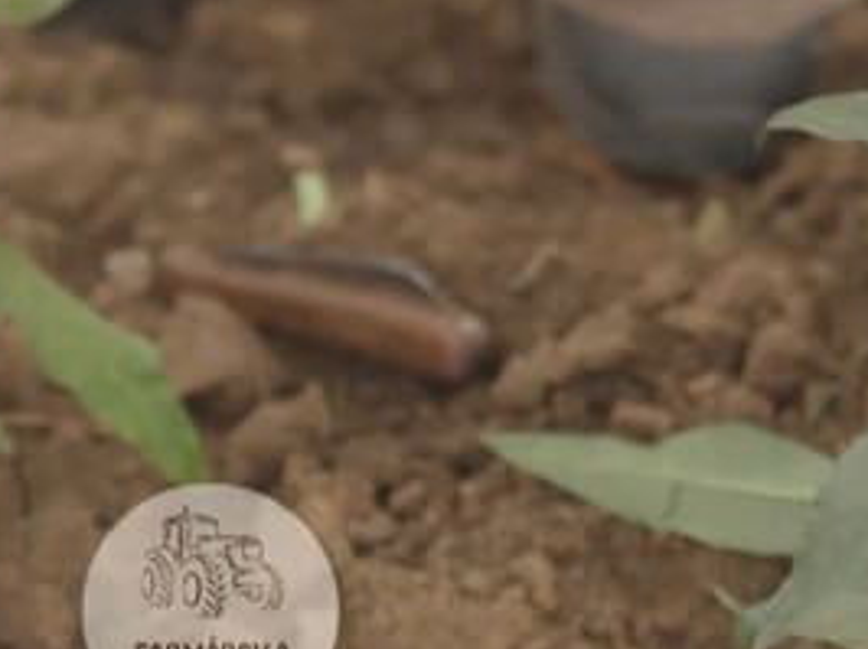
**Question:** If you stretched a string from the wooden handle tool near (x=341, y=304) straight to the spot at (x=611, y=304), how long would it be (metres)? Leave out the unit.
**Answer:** 0.084

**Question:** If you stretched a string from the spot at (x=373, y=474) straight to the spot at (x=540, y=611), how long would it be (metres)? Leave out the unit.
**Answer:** 0.078

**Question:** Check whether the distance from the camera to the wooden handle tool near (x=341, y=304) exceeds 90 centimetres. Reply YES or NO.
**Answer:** YES

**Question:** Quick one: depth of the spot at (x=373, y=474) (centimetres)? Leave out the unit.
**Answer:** 120.0

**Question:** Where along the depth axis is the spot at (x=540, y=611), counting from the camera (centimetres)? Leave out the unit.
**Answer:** 115.7

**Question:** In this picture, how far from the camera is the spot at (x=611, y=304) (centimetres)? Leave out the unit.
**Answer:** 126.8

